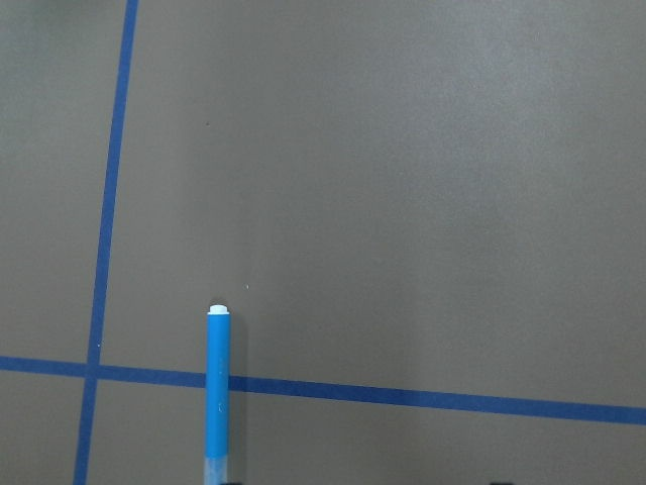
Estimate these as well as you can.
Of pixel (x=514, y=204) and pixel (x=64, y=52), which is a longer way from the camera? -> pixel (x=64, y=52)
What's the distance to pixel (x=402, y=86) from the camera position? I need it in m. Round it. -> 0.33 m
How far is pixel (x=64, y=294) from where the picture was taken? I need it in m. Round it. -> 0.35 m
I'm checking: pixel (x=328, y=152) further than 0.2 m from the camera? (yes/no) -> yes
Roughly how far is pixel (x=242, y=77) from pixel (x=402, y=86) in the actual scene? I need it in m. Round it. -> 0.12 m
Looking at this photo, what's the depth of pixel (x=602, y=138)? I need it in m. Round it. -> 0.31 m
